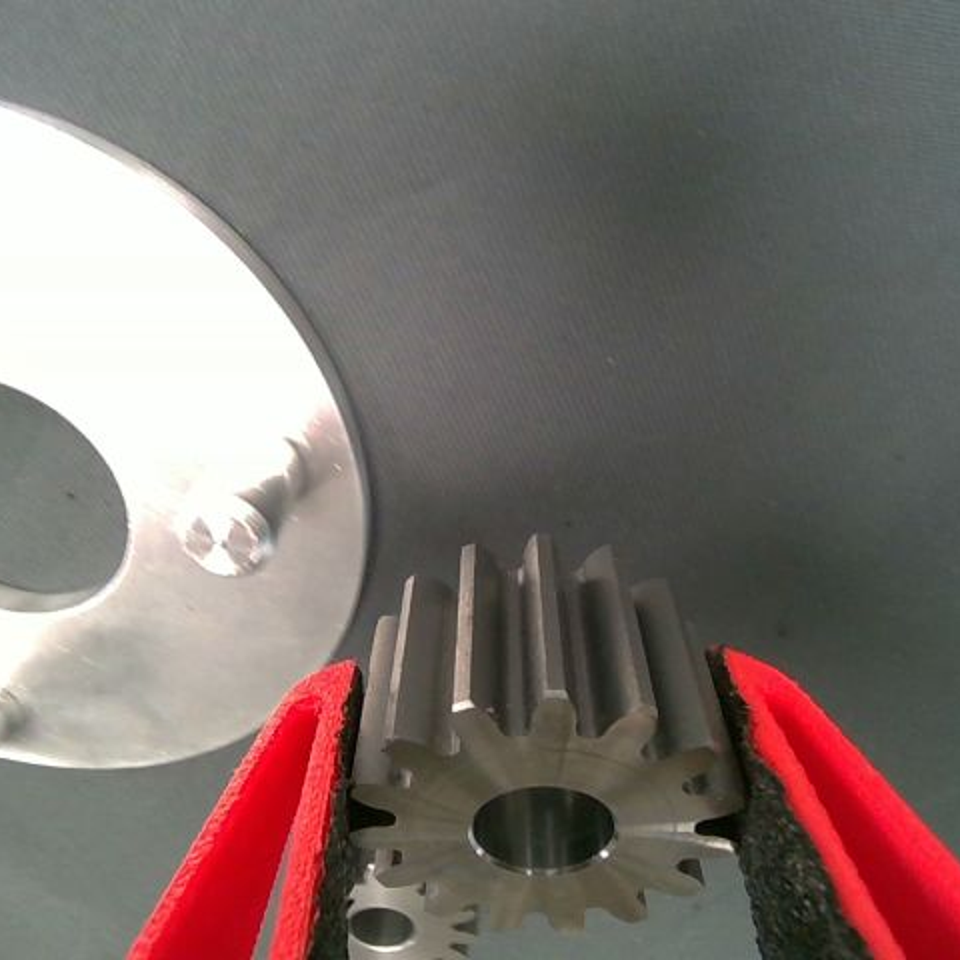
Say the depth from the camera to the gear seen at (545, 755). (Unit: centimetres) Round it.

About 8 cm from the camera.

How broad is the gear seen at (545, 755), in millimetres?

Something like 38 mm.

